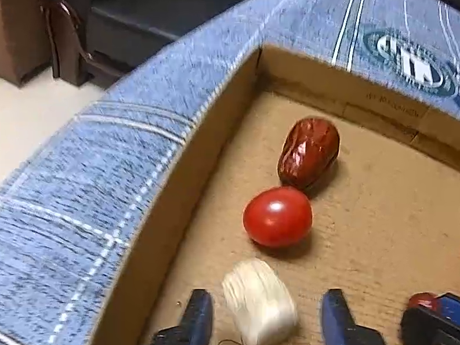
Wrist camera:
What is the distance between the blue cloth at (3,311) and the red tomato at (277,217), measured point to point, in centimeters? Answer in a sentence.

Measured point to point, the blue cloth at (3,311) and the red tomato at (277,217) are 13.4 centimeters apart.

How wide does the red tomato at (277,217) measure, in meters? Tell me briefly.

The red tomato at (277,217) is approximately 0.032 meters in width.

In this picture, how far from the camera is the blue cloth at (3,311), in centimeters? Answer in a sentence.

Looking through the camera, the blue cloth at (3,311) is about 12.1 centimeters away.

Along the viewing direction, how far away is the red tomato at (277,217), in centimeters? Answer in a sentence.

The red tomato at (277,217) appears at a camera distance of 16.0 centimeters.

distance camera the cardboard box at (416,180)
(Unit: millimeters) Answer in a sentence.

In this image, the depth of the cardboard box at (416,180) is roughly 237 millimeters.

